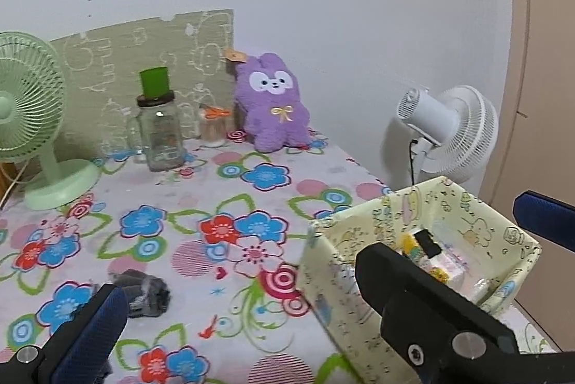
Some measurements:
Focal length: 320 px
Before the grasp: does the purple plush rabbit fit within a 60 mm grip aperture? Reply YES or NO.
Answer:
NO
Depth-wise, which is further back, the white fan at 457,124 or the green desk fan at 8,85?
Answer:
I'd go with the white fan.
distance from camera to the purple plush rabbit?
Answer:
Approximately 601 mm.
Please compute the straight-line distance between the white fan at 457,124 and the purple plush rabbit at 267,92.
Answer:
Somewhere around 497 mm.
